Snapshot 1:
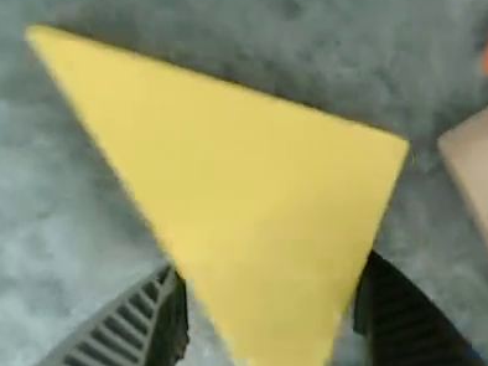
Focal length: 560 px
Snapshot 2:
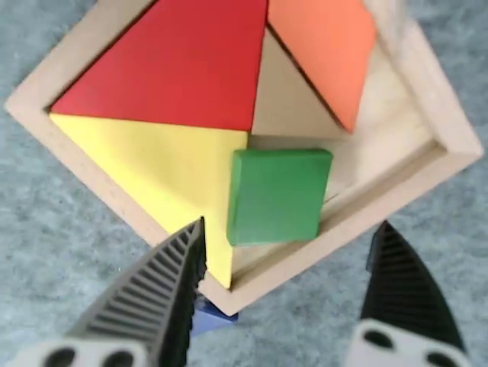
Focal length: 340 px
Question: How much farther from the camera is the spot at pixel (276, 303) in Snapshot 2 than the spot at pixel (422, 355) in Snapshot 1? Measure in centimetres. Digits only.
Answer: 7.2

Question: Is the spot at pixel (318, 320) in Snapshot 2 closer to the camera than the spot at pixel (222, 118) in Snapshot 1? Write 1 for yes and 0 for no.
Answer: 0

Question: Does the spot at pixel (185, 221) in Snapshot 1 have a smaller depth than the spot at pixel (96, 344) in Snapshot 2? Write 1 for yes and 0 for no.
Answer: 0

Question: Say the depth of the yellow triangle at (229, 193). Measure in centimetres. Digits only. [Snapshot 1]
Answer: 11.3

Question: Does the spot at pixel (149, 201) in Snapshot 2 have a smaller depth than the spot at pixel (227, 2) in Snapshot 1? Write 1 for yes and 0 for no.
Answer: 0

